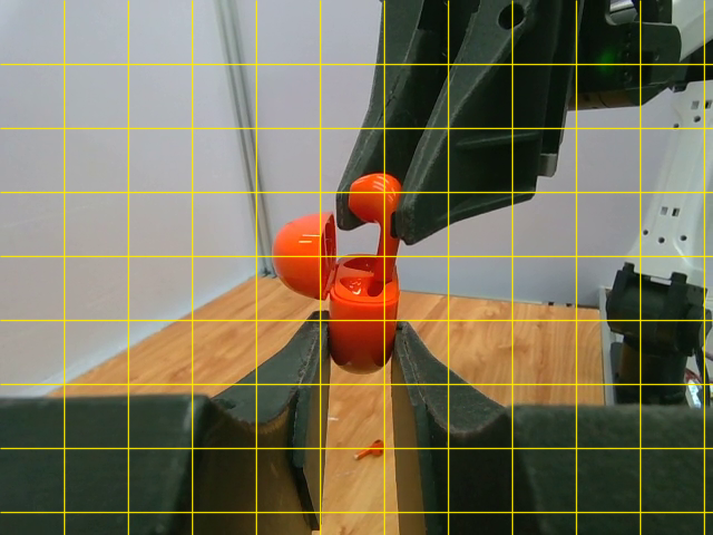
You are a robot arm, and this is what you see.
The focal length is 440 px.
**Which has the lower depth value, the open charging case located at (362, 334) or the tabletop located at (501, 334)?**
open charging case

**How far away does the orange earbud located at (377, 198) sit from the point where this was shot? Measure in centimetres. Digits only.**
12.6

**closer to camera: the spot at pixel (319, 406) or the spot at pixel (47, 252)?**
spot at pixel (319, 406)

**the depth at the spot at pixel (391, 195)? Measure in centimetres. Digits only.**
12.6

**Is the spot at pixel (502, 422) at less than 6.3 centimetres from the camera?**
yes

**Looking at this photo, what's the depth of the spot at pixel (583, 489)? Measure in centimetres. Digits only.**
3.0

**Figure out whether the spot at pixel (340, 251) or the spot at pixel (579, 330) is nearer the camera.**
spot at pixel (579, 330)

